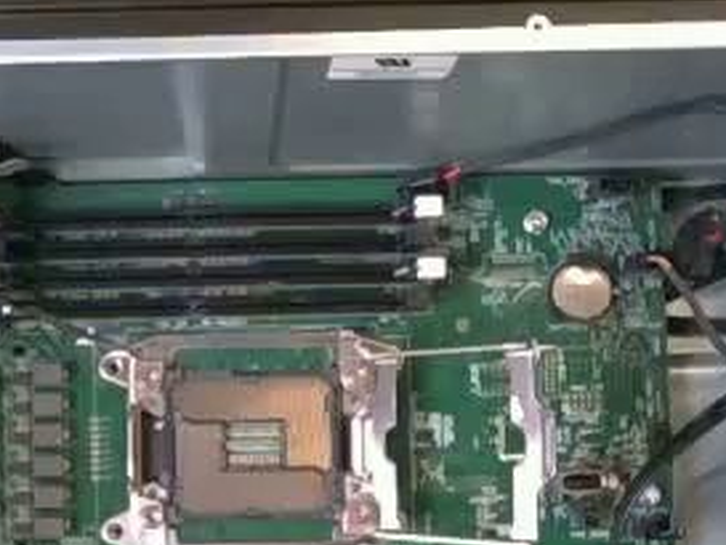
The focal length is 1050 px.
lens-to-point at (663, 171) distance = 37.0 cm
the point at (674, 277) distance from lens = 34.5 cm
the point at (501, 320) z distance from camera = 36.7 cm
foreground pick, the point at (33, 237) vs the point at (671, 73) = the point at (671, 73)
